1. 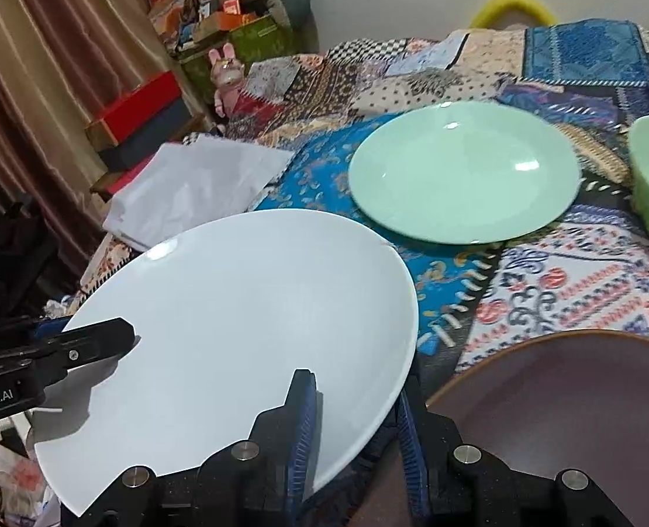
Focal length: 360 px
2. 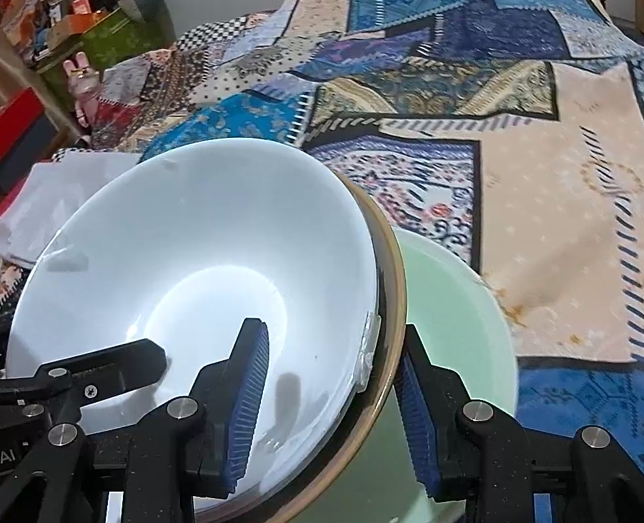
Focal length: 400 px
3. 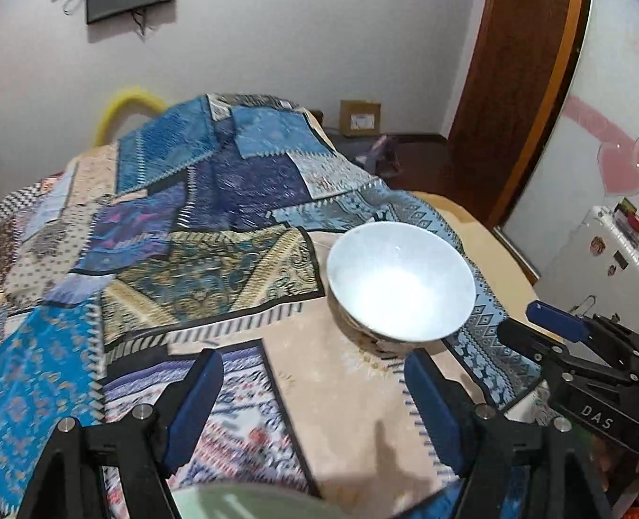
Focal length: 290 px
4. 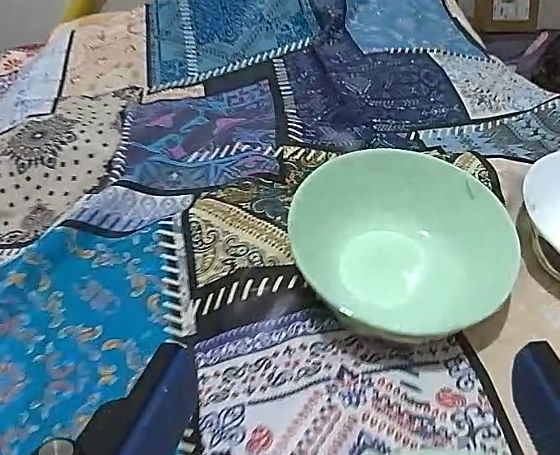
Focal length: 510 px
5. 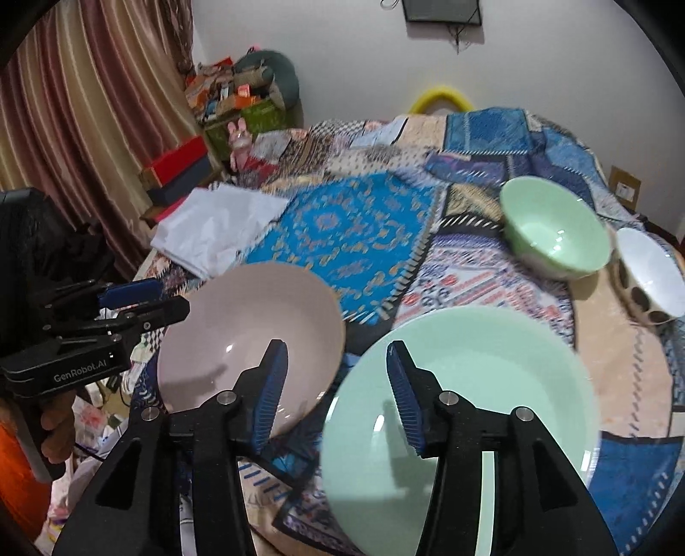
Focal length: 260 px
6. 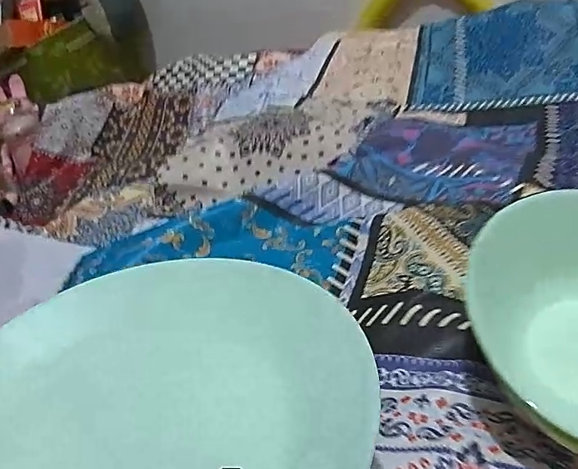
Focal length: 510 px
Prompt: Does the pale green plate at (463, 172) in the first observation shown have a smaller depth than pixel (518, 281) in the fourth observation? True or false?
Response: True

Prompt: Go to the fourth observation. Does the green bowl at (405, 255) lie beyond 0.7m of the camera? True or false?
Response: False

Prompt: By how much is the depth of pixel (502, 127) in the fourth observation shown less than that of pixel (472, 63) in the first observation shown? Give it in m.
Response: 0.085

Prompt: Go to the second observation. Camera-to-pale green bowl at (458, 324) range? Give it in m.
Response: 0.192

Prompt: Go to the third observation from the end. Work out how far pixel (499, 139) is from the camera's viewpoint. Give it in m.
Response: 0.483

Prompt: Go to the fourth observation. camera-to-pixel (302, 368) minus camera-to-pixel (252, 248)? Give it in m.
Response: -0.057

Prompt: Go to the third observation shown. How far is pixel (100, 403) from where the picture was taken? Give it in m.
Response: 0.187

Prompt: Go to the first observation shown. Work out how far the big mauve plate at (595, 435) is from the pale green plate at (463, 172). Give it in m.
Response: 0.213

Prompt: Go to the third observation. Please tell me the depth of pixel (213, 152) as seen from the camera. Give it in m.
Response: 0.532

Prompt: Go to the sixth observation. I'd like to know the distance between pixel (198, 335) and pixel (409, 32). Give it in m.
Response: 0.725

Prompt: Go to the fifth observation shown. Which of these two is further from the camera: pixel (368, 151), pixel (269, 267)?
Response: pixel (368, 151)

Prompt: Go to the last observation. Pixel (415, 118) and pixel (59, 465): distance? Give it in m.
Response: 0.554

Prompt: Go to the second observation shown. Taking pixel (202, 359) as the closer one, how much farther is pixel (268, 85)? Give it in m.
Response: 0.293

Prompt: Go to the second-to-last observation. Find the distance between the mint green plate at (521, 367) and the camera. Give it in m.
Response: 0.150

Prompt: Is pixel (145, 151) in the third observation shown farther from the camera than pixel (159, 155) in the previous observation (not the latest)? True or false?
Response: False

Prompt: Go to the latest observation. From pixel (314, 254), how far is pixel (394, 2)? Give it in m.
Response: 1.283

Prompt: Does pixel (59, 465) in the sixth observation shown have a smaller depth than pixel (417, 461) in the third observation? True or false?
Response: True

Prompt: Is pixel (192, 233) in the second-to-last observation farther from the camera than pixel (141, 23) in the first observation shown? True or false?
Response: False

